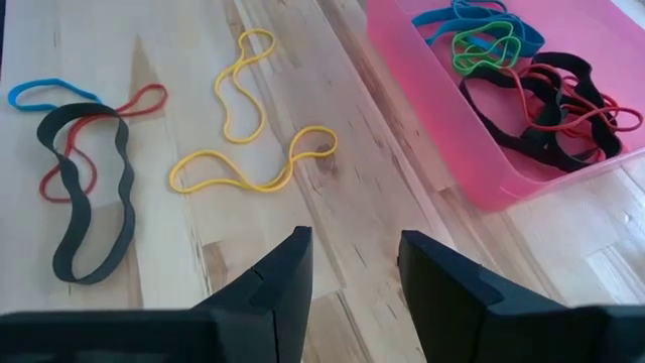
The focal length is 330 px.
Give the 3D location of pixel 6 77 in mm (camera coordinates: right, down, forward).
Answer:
(-290, -94, 292)

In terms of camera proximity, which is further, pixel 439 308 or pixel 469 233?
pixel 469 233

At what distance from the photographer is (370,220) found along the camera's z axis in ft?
0.813

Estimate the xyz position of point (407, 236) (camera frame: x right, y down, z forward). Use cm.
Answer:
(2.4, 1.6, 9.8)

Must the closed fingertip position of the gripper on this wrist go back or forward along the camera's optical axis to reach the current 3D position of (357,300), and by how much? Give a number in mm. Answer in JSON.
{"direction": "forward", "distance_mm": 112}

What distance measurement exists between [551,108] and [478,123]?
11.8 cm

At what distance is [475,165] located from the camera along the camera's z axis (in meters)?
0.234

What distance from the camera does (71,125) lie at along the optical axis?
0.272 m

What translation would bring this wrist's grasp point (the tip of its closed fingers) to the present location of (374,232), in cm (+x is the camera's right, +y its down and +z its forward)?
(2.3, 1.9, 13.5)

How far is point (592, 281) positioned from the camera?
0.234 m

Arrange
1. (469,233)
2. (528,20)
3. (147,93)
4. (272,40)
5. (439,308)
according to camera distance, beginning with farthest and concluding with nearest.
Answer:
(528,20) → (272,40) → (147,93) → (469,233) → (439,308)

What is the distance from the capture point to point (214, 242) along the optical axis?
0.234m

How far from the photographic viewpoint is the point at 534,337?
0.046m

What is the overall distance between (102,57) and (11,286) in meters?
0.210

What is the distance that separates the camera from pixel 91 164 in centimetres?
25.6

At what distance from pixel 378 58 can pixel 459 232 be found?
7.34 inches

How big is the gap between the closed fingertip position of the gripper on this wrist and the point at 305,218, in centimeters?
14.0

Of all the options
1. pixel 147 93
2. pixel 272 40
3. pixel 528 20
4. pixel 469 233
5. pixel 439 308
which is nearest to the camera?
pixel 439 308

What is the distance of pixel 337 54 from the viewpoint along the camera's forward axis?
326 millimetres

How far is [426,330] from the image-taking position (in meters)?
0.083

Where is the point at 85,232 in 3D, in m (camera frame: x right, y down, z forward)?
(-0.174, 0.036, 0.231)

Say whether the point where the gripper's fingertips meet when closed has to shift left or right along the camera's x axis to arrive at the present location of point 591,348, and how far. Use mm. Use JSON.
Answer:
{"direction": "right", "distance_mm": 20}

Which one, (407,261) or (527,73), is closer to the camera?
(407,261)

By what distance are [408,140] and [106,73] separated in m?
0.284

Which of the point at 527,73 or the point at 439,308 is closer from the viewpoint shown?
the point at 439,308

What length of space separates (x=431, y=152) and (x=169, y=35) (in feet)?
0.920

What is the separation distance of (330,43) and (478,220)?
0.221 meters
